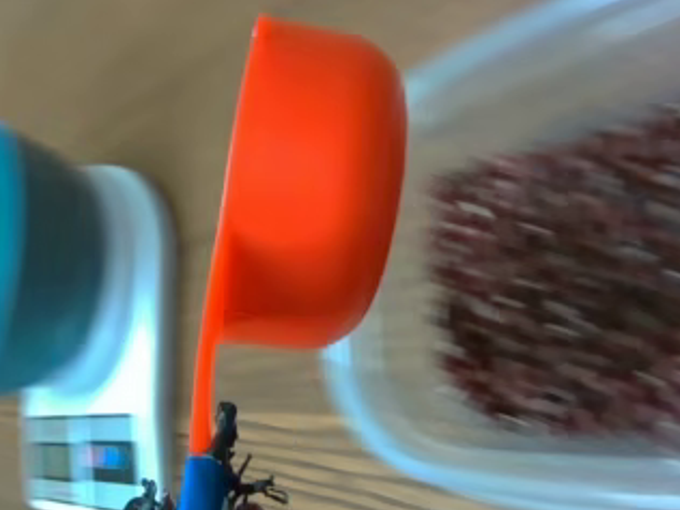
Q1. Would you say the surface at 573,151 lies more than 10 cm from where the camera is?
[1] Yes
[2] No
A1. 1

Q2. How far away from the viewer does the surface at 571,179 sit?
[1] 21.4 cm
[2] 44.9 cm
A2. 1

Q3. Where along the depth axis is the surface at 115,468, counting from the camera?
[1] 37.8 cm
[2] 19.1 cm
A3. 1

